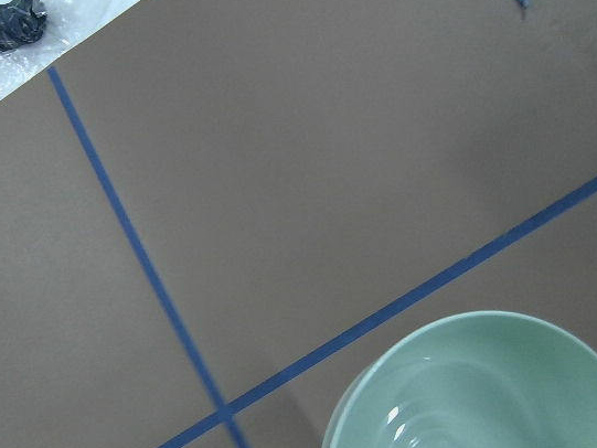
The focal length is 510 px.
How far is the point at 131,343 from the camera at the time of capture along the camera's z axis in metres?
0.45

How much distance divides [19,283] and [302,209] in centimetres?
28.6

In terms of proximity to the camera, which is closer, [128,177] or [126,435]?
[126,435]

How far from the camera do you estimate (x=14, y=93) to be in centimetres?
54.1

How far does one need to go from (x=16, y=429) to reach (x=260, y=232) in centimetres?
28.6

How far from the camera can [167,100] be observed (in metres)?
0.49

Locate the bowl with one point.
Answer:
[490,407]

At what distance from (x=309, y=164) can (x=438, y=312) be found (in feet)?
0.53

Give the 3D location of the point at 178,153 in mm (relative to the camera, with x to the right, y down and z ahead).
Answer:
(-112, -65, 479)

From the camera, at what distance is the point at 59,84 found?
0.53 meters

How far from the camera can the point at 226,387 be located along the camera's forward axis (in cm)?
41.9

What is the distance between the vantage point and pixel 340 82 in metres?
0.46

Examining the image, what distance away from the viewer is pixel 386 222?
1.373 ft

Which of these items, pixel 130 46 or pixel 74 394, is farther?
pixel 130 46

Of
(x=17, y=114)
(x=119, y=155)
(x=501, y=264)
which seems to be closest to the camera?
(x=501, y=264)

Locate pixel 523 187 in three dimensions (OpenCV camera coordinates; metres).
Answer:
(0.174, -0.028, 0.400)

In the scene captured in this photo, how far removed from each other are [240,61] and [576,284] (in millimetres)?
342

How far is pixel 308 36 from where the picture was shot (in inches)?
18.66
